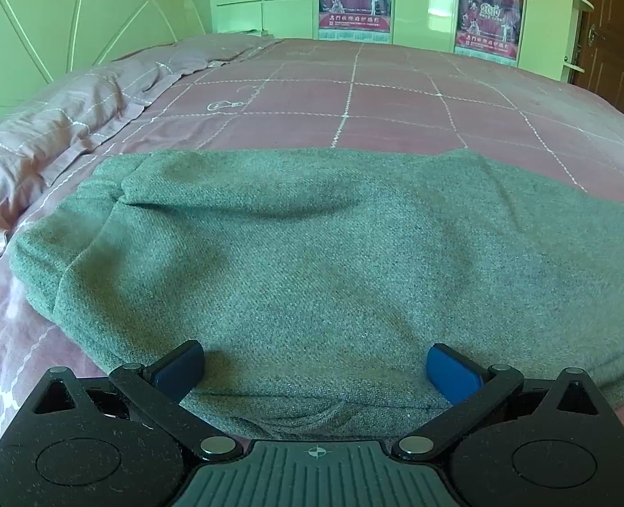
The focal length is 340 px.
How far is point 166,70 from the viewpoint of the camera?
0.620m

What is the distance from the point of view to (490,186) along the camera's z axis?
217mm

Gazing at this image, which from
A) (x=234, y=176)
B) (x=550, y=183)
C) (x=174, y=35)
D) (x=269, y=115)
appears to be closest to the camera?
(x=234, y=176)

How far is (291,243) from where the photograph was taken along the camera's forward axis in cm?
17.3

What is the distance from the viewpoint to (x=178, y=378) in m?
0.103

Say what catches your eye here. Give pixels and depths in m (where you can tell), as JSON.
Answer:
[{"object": "pale headboard", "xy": [47, 21]}, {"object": "brown wooden door", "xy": [616, 16]}, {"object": "crumpled pale pink pillow", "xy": [32, 152], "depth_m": 0.310}, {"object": "pink bedsheet", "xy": [408, 103], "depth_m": 0.472}]

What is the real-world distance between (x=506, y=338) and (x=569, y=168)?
1.136 feet

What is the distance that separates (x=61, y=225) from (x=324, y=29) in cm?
190.1

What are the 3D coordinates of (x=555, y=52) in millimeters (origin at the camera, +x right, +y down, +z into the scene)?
(1478, -1242, 1423)

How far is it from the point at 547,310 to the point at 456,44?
198.7 cm

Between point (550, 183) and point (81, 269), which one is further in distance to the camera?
point (550, 183)

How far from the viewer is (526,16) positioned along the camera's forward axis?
4.364 ft

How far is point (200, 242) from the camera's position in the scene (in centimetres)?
16.9

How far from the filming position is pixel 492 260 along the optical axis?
0.167 metres

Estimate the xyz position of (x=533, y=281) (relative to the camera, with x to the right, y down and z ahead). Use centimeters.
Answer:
(12.0, 1.4, 15.8)

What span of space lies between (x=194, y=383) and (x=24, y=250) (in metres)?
0.135

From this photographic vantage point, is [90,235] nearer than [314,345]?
No

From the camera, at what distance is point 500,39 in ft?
4.822
